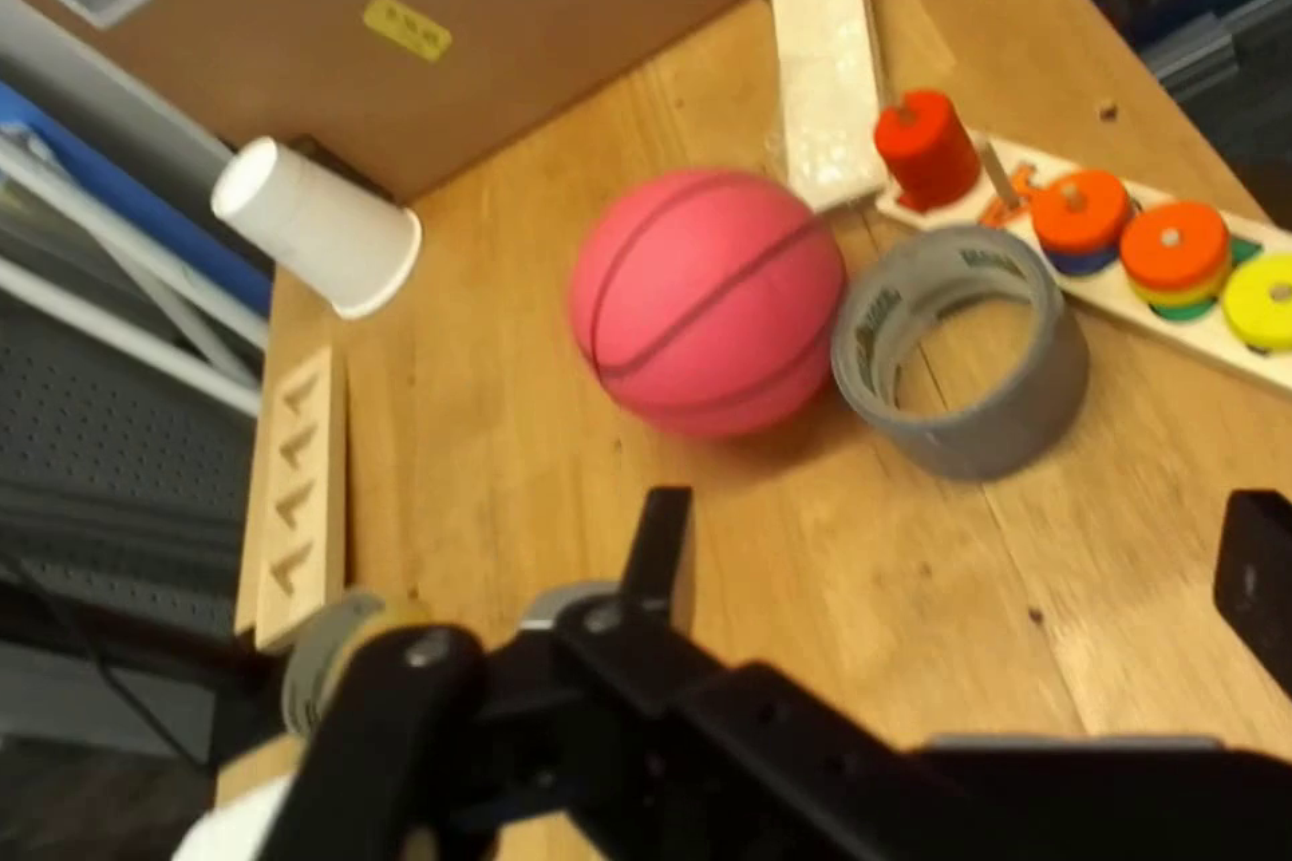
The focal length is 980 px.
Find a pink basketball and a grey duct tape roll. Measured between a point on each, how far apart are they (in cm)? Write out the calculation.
Pink basketball: at (708, 283), depth ≈ 36.6 cm
Grey duct tape roll: at (959, 267), depth ≈ 40.6 cm
Gap in the image plane ≈ 10.1 cm
Depth gap = 40.6 - 36.6 = 4.0 cm
Distance = sqrt(gap in the image plane^2 + depth gap^2) = sqrt(10.1^2 + 4.0^2) = 10.9 cm
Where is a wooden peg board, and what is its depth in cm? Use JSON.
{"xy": [304, 510], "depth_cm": 58.7}
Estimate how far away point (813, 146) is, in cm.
49.7
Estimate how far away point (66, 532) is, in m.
1.06
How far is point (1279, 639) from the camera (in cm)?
14.3
